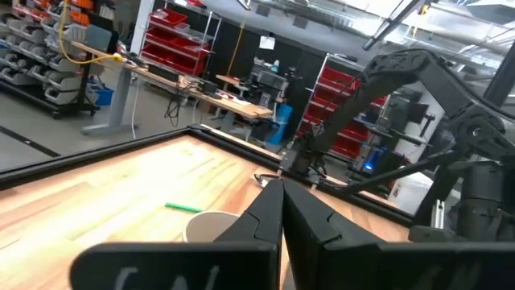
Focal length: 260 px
If the camera focused exactly on the green straw at (172, 205), would the white cup at (208, 224) be blurred because it lies behind the focus or in front of the focus? Answer: in front of the focus
With col = int(2 * x / width), which index would the green straw at (172, 205) get, column 0 or column 1? Answer: column 0
